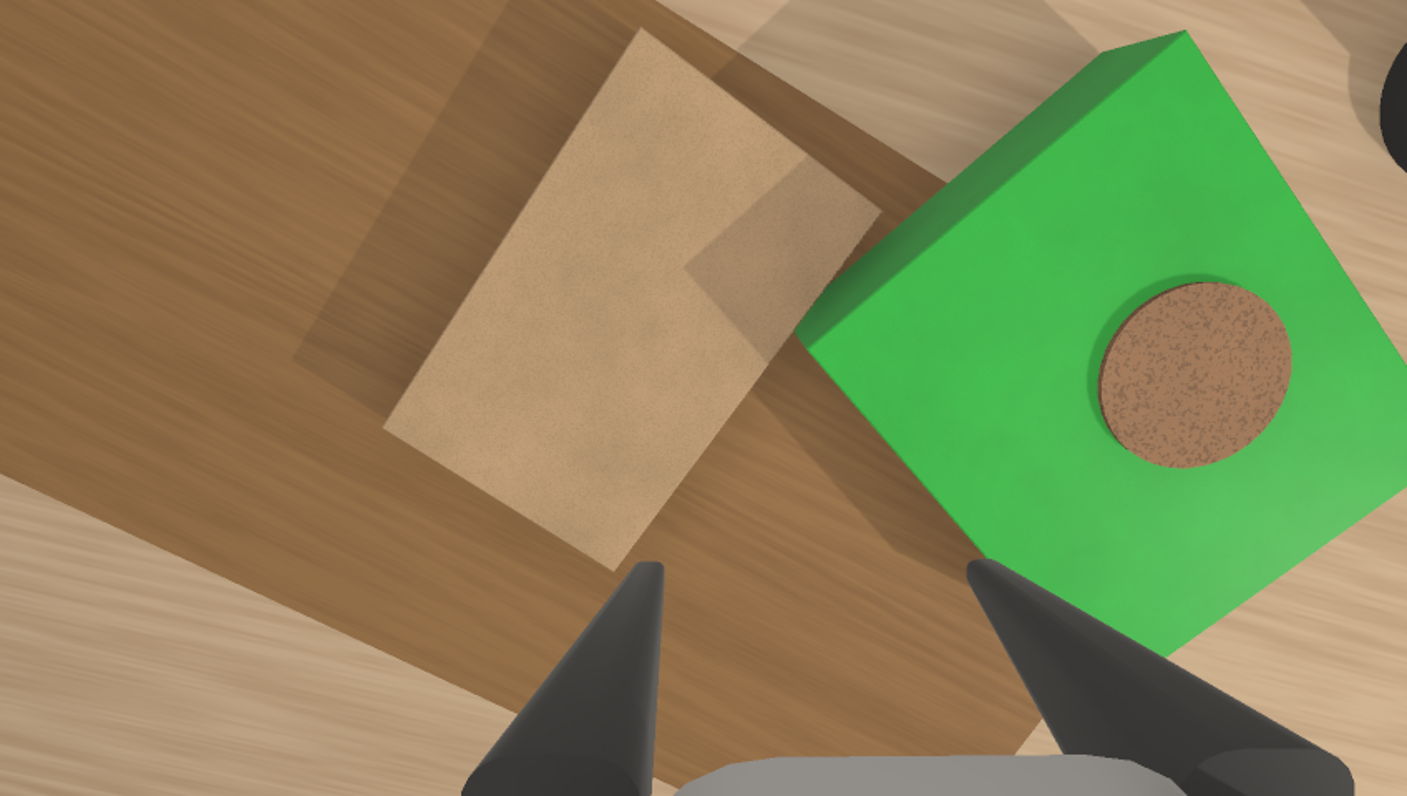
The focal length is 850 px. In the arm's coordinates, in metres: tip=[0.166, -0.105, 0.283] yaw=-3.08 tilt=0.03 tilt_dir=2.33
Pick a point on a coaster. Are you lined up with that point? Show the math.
Coaster: at (1195, 373)
Where the gripper would land: (735, 333)
Gap right in the picture ≈ 0.206 m
Gap up in the picture ≈ -0.012 m
Picture right, in the arm's axes = (cos(yaw), sin(yaw)) = (cos(-3.08), sin(-3.08)) = (-0.998, -0.062)
Picture up, in the arm's axes = (-sin(yaw), cos(yaw)) = (0.062, -0.998)
Move = gap right × picture right + gap up × picture up = 0.206 × (-0.998, -0.062) + (-0.012) × (0.062, -0.998) = (-0.206, -0.001) m
Goal = tip + move = (0.166, -0.105) + (-0.206, -0.001) = (-0.040, -0.106) m
Distance to move = √((-0.206)² + (-0.001)²) = 0.206 m
Lined up (within 0.02 m)? 0.206 ≥ 0.02, so no
